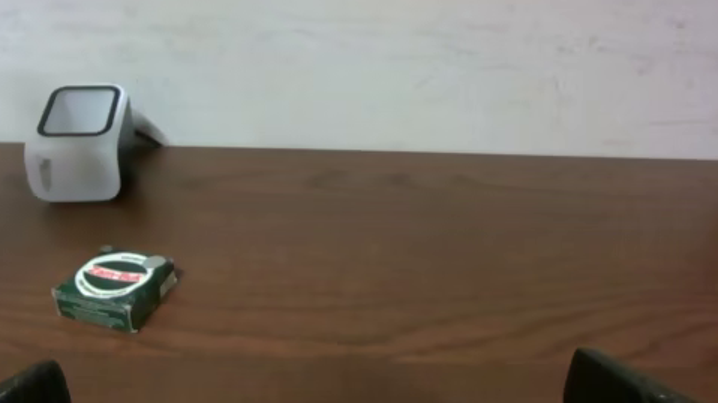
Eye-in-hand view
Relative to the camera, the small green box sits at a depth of 13 inches.
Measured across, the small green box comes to 3 inches.
